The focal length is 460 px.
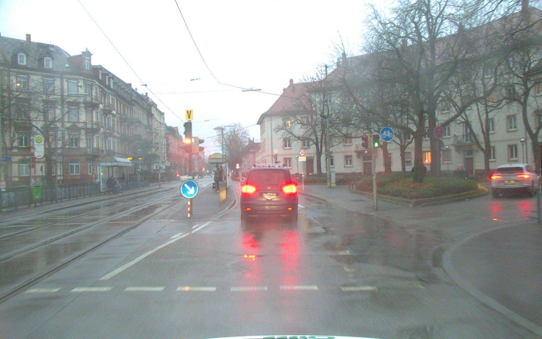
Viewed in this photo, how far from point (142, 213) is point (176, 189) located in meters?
1.39

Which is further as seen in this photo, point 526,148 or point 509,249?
point 526,148

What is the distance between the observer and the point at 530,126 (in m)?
46.3

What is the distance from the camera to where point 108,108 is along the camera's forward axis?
77.2 metres

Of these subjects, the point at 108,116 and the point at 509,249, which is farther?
the point at 108,116

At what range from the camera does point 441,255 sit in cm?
839

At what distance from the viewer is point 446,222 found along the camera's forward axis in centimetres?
1265

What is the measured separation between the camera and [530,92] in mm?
46248

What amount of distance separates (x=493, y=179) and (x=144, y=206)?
16744mm

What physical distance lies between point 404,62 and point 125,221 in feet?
50.9

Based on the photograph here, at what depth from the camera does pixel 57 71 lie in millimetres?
64871

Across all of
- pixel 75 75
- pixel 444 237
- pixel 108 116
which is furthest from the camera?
pixel 108 116

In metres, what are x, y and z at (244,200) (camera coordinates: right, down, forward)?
(-0.93, 0.95, 13.65)

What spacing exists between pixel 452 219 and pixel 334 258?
6.37 metres

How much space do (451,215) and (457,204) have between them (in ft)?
14.7

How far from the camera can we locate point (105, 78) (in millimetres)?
76598

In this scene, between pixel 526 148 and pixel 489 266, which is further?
pixel 526 148

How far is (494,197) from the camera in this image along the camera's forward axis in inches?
838

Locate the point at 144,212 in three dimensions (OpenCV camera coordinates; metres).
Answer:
(-4.49, 1.50, 15.66)

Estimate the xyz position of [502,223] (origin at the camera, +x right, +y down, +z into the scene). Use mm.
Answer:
(6191, 1459, 12410)

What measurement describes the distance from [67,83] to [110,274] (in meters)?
66.3

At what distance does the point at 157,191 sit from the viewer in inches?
620

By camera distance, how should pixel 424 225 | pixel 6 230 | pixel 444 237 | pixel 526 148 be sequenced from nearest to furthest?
1. pixel 444 237
2. pixel 424 225
3. pixel 6 230
4. pixel 526 148
